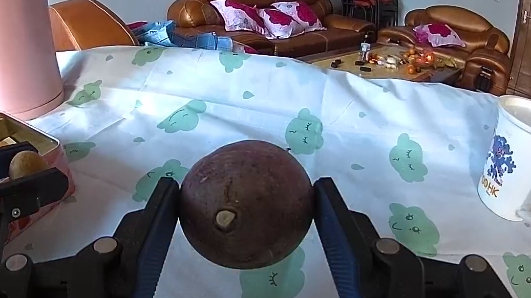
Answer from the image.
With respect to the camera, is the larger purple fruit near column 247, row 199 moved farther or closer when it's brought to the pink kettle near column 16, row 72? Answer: farther
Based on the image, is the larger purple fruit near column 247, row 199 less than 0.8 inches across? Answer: nope
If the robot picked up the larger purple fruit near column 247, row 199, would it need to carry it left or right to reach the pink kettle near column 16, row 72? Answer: left
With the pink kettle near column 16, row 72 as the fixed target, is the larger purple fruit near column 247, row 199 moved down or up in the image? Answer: up
